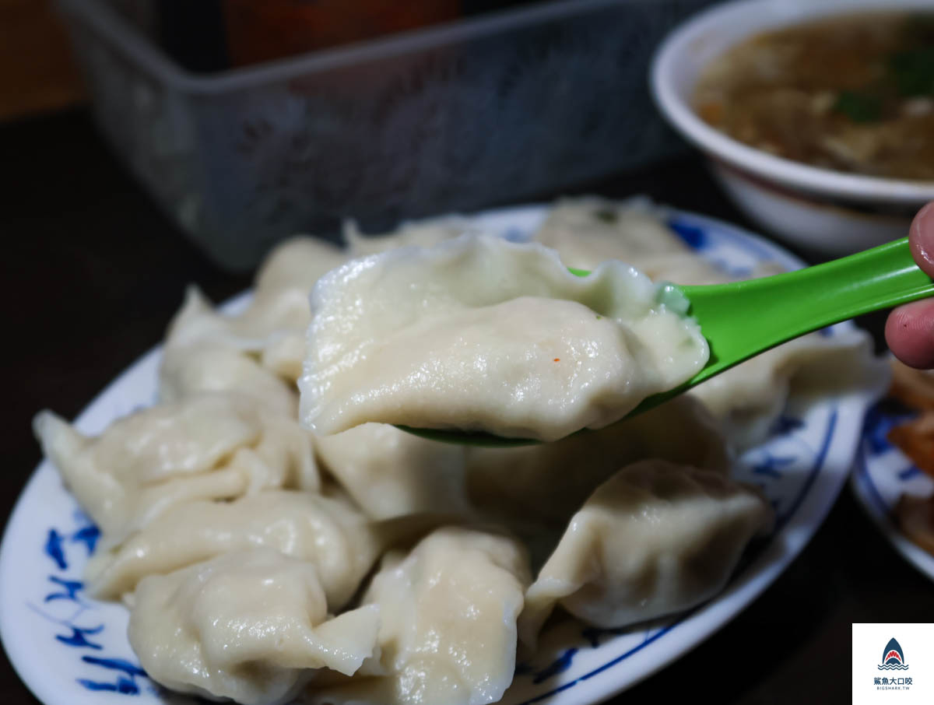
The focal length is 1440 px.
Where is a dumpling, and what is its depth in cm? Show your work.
Position in the image: (489, 341)
Edges: (310, 341), (705, 341)
Apparent size = 705 - 310 = 395 px
Physical size ≈ 7.2 cm
Distance = focal length * physical size / apparent size = 1440 * 7.2 / 395 = 26.2 cm
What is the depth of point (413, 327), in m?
0.269
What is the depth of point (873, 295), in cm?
26.1
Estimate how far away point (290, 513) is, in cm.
28.7
